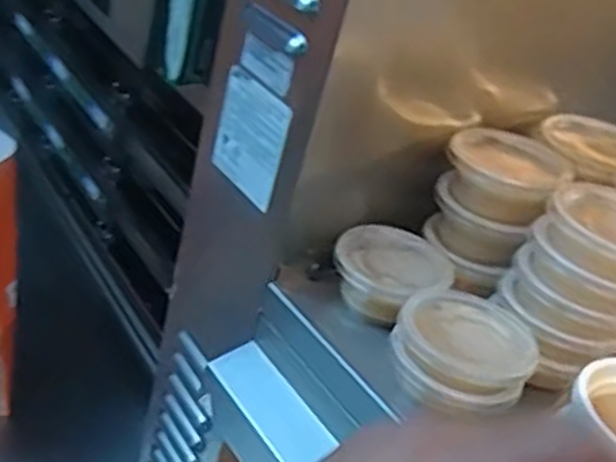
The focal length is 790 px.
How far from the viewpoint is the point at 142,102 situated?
1058 millimetres

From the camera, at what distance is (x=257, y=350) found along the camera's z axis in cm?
56.7

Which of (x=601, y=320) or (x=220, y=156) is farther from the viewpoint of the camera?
(x=220, y=156)

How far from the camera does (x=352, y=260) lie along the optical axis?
1.767ft

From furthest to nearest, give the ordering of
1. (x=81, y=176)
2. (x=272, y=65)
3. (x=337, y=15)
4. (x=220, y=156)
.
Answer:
1. (x=81, y=176)
2. (x=220, y=156)
3. (x=272, y=65)
4. (x=337, y=15)

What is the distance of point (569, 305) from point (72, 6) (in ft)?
3.094

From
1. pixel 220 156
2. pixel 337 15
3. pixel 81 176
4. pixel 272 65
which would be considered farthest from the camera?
pixel 81 176

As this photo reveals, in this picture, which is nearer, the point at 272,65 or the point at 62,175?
the point at 272,65

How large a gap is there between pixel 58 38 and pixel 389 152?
2.699 ft

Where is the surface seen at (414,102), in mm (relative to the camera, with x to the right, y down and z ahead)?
(72, -94, 615)

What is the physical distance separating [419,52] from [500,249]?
0.173m

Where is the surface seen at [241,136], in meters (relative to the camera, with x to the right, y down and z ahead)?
(-0.047, -0.065, 0.545)

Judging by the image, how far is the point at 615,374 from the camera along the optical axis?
437 mm

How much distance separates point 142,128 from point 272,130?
0.591 metres

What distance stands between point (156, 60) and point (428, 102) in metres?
0.353

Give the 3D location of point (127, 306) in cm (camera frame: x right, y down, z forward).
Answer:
(-27.1, 11.4, 116.1)

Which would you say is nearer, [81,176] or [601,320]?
[601,320]

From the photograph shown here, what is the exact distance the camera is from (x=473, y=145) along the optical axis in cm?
56.1

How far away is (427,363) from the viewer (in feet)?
1.593

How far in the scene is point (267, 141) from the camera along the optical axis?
0.523m

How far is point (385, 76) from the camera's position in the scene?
61.5 centimetres

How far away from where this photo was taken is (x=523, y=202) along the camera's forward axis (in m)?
0.529

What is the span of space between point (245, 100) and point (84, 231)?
732 millimetres
